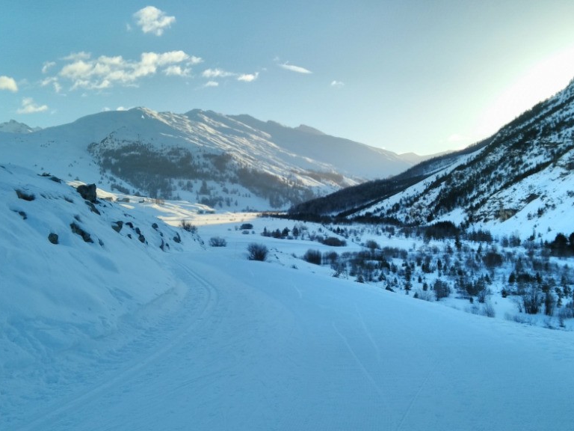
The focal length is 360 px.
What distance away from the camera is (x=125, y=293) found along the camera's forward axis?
9053 mm

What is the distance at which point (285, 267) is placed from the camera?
19.2 m

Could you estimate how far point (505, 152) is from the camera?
7171 cm

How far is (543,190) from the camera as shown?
43.7m

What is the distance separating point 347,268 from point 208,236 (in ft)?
91.9

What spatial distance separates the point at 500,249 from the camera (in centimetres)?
3171

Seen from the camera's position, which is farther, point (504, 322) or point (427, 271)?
point (427, 271)

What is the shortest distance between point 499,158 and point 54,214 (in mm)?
78765

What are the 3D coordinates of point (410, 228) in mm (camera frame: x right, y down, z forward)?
(21760, 2305, 63198)

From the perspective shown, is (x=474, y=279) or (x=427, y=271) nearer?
(x=474, y=279)

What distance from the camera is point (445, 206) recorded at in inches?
2725

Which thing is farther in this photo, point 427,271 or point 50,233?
point 427,271

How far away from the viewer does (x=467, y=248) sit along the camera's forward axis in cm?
3335

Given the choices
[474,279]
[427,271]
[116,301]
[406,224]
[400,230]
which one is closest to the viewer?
[116,301]

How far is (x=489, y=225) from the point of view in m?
47.9

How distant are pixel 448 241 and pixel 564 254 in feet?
45.7

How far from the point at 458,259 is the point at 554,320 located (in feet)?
55.1

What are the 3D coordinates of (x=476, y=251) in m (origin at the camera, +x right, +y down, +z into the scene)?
(16.83, 3.15, 31.88)

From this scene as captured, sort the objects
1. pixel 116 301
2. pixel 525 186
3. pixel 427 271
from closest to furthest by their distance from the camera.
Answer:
pixel 116 301 → pixel 427 271 → pixel 525 186

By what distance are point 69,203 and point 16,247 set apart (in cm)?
718

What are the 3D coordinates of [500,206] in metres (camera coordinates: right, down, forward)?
(29.11, -1.16, 48.93)

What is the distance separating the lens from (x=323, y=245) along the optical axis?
47.1m

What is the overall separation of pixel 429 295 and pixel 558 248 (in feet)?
61.7
